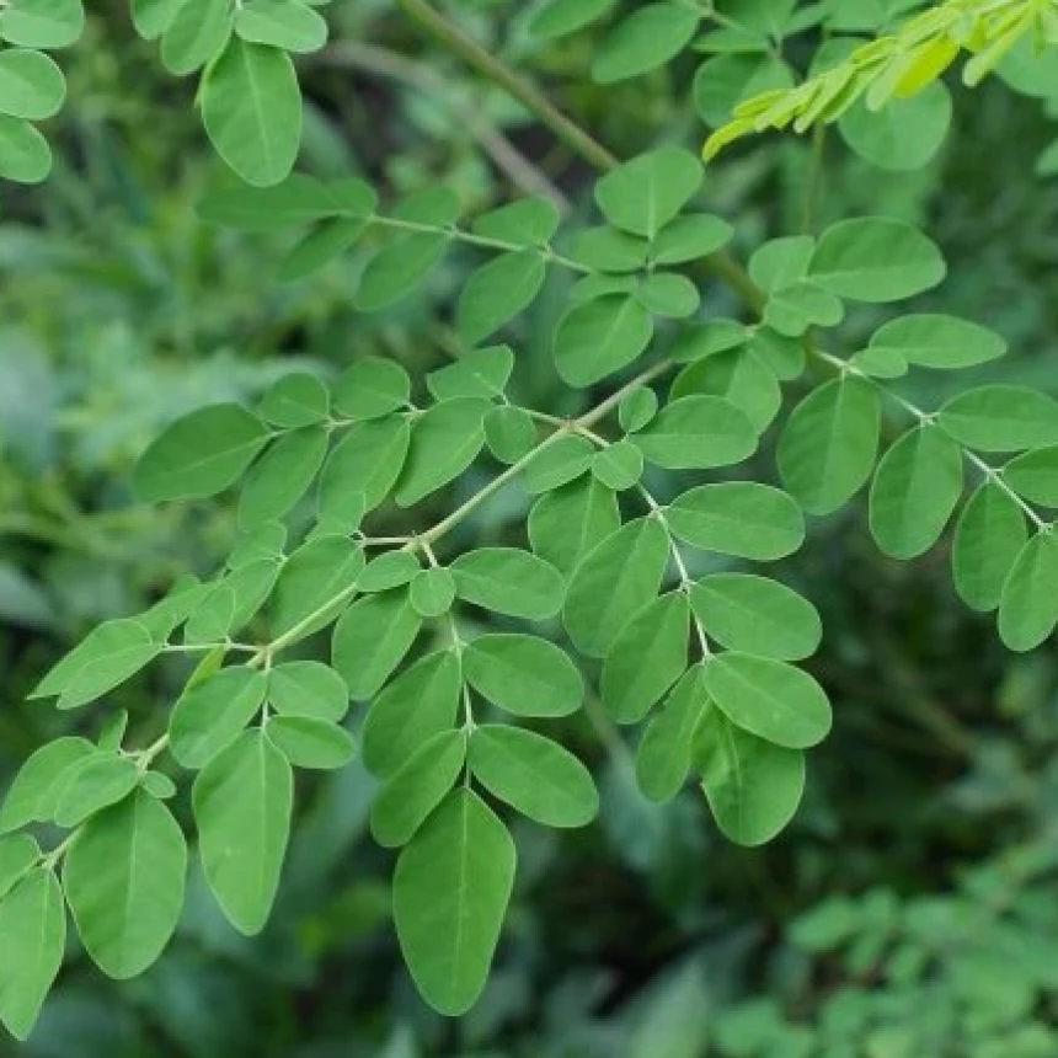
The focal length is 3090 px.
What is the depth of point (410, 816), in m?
0.346
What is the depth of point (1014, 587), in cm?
36.4
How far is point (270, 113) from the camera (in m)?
0.372
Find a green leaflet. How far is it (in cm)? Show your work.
Position in the image: (453, 899)
Edges: (443, 1013), (465, 789)
Size in pixels = √((465 - 443)² + (1013 - 789)²) = 225 px
True size ≈ 2.5 cm
Depth = focal length × true size / size in pixels = 3090 × 2.5 / 225 = 34.3 cm
